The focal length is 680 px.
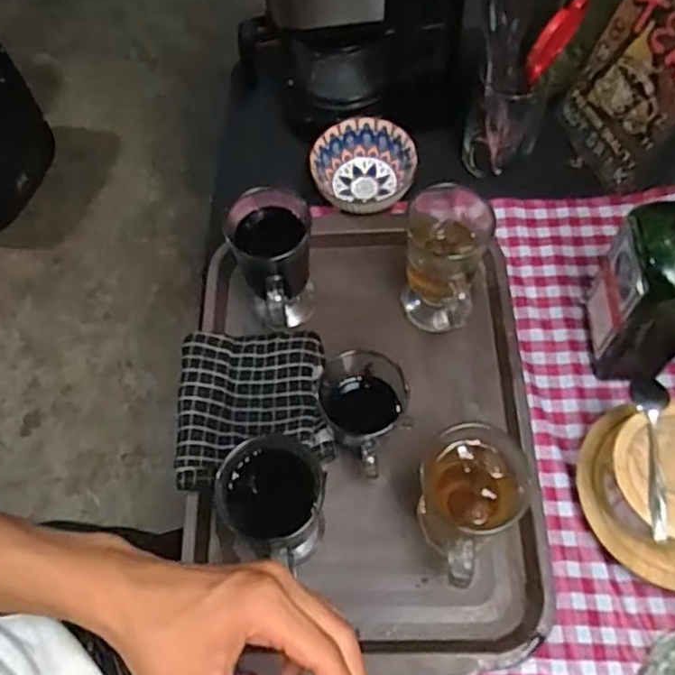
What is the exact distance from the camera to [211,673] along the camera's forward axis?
0.314 meters

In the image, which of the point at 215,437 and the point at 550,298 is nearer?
the point at 215,437

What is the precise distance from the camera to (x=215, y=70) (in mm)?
1682

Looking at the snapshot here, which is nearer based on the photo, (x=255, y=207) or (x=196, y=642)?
(x=196, y=642)

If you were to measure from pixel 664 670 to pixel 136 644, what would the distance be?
1.283 feet

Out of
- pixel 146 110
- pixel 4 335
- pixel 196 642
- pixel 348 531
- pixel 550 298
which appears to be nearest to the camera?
pixel 196 642

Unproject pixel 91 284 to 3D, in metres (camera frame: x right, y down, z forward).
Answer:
(-0.534, -0.115, 1.459)

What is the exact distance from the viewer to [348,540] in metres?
0.585

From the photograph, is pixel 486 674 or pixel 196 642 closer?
pixel 196 642

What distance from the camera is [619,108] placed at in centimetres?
67.3

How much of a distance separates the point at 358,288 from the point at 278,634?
1.407ft

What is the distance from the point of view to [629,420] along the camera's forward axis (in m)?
0.511

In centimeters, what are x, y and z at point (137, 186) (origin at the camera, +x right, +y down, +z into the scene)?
(-46.3, -35.1, 154.5)

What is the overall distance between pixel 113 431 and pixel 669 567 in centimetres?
105.7

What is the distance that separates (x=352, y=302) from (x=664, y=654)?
398mm

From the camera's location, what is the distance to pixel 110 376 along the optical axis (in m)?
1.401

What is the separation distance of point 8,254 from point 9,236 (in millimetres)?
47

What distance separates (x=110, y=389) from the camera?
1.378 m

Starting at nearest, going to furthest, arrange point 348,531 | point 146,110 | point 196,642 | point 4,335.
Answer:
point 196,642
point 348,531
point 4,335
point 146,110

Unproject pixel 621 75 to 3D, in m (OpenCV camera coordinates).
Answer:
(0.282, -0.261, 0.663)

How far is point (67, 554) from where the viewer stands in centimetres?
32.8

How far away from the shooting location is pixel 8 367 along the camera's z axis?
139.7cm

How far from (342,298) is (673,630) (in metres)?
0.403
